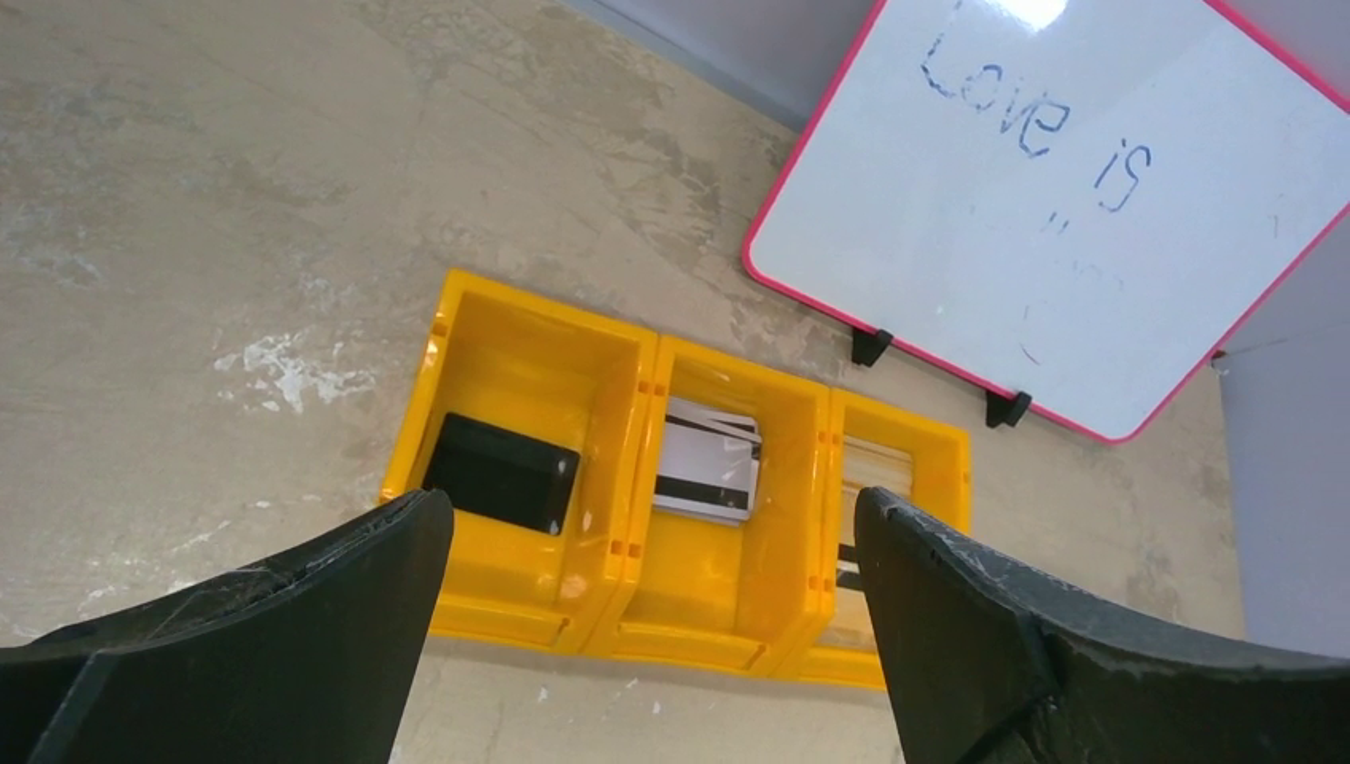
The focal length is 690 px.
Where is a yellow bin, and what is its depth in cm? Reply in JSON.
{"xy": [715, 608], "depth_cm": 44.5}
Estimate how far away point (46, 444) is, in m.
0.322
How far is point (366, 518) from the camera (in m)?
0.118
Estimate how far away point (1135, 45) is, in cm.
45.0
